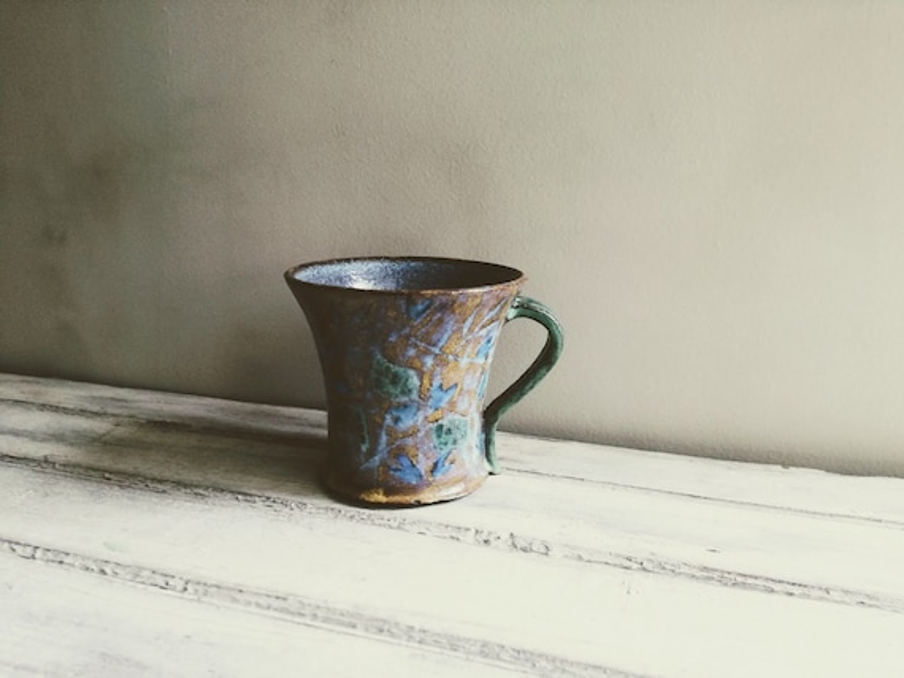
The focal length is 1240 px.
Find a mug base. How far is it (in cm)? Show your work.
Location: (397, 495)
Edges: (327, 488), (482, 483)
Size in the image = √((482 − 327)² + (488 − 483)²) = 155 px
Physical size ≈ 6.2 cm
Distance = focal length × physical size ÷ size in the image = 1240 × 6.2 ÷ 155 = 49.6 cm
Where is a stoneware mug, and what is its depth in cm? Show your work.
Location: (413, 371)
Edges: (409, 504), (419, 257)
Size in the image = √((419 − 409)² + (504 − 257)²) = 247 px
Physical size ≈ 9.7 cm
Distance = focal length × physical size ÷ size in the image = 1240 × 9.7 ÷ 247 = 48.7 cm
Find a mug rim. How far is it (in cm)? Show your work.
Location: (408, 290)
Edges: (284, 274), (525, 278)
Size in the image = √((525 − 284)² + (278 − 274)²) = 241 px
Physical size ≈ 9.9 cm
Distance = focal length × physical size ÷ size in the image = 1240 × 9.9 ÷ 241 = 50.9 cm
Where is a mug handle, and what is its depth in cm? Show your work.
Location: (527, 376)
Edges: (490, 472), (546, 308)
Size in the image = √((546 − 490)² + (472 − 308)²) = 173 px
Physical size ≈ 7.0 cm
Distance = focal length × physical size ÷ size in the image = 1240 × 7.0 ÷ 173 = 50.2 cm
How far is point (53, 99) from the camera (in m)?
0.621
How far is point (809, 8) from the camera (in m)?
0.507
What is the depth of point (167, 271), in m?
0.618
